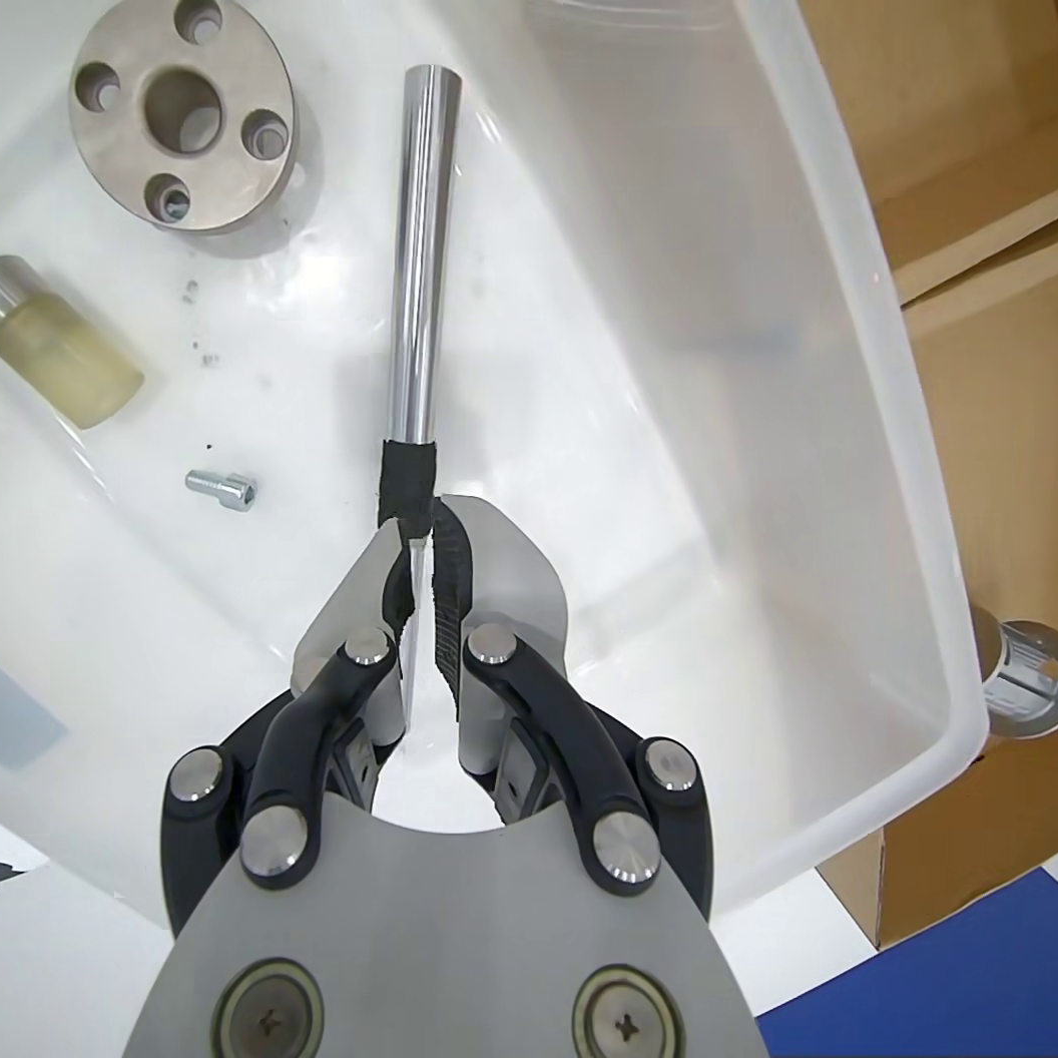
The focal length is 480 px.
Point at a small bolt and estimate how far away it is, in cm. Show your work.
Position in the image: (233, 490)
Endpoints: (186, 475), (254, 498)
Apparent size = √((254 - 186)² + (498 - 475)²) = 72 px
Actual size ≈ 2.4 cm
Distance = focal length · actual size / apparent size = 480 · 2.4 / 72 = 16.0 cm
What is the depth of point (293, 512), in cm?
17.7
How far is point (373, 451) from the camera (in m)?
0.173
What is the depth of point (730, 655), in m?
0.229
